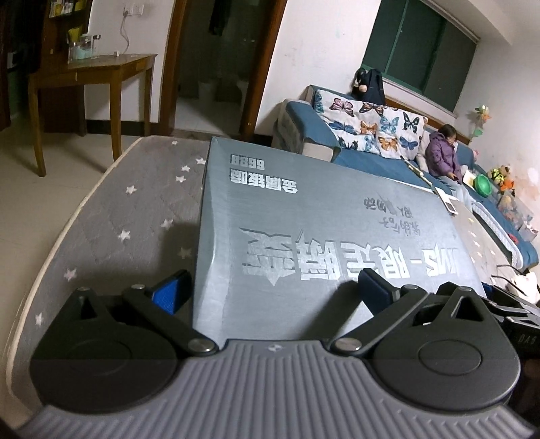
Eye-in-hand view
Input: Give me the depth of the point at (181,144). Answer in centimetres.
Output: Depth: 60.1 cm.
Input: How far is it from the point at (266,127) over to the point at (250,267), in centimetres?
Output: 209.9 cm
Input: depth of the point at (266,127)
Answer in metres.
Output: It's roughly 2.086 m from the lens.
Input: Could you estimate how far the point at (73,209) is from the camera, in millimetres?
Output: About 1121 mm.
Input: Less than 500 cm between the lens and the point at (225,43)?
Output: Yep
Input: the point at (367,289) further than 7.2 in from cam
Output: Nope
